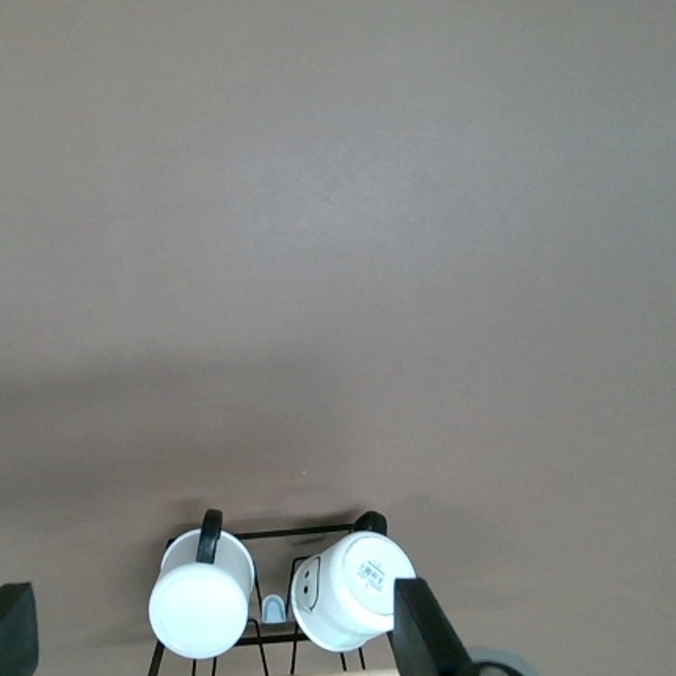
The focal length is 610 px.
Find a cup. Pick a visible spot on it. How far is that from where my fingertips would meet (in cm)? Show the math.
Where the fingertips would meet: at (216, 590), depth ≈ 16.4 cm
Cup: at (198, 606), depth ≈ 51.3 cm
Ahead = object depth - fingertip depth = 51.3 - 16.4 = 34.9 cm
Right of the fingertips ≈ -3.8 cm
Down from the fingertips ≈ 14.1 cm
Total distance = √(ahead² + right² + down²) = √(34.9² + (-3.8)² + 14.1²) = 37.8 cm
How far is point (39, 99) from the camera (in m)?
0.594
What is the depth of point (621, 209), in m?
0.605
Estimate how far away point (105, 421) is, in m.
0.649
